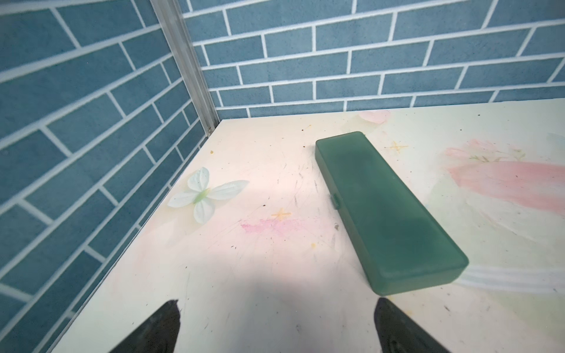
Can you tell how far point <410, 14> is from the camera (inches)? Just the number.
11.6
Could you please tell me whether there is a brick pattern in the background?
Yes, there is a brick pattern with pale lines in the background.
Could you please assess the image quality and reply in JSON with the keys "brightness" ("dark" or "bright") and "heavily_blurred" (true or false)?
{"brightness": "bright", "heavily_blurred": false}
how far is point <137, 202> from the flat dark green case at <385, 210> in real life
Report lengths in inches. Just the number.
14.1
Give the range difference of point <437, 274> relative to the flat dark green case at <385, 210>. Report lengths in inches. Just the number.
-1.4
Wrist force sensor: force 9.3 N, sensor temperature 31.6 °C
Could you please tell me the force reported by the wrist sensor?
The wrist sensor reports a force of 9.3 N.
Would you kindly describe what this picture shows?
A long green case lies on a pale surface decorated with flowers and pink markings, with a blue brick pattern behind it and two dark gripper fingertips at the bottom edge.
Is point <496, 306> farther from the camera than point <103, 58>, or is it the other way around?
point <103, 58>
